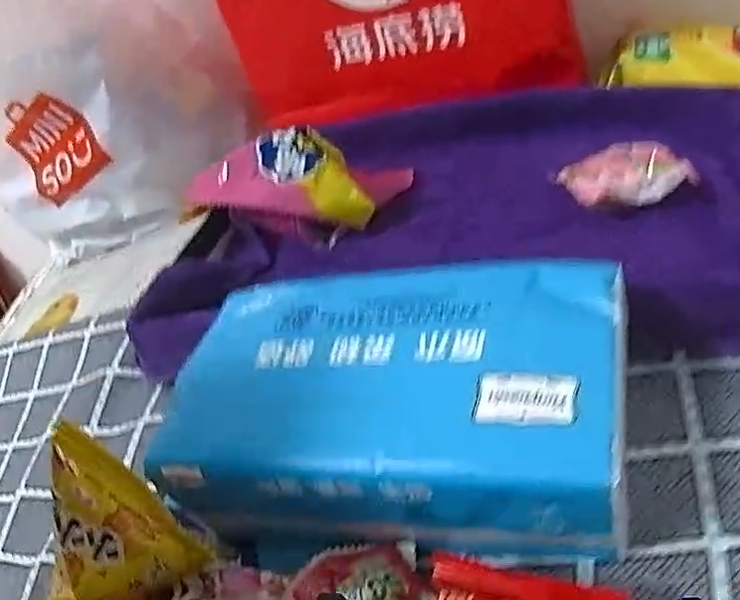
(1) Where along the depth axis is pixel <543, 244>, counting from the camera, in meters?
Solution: approximately 0.29 m
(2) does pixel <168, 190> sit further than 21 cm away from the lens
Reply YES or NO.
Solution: YES
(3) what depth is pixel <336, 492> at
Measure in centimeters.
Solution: approximately 17 cm
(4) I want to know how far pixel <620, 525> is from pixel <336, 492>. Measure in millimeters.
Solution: approximately 81 mm
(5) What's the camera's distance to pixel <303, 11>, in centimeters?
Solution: approximately 39 cm
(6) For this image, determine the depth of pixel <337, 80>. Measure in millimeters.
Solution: approximately 418 mm
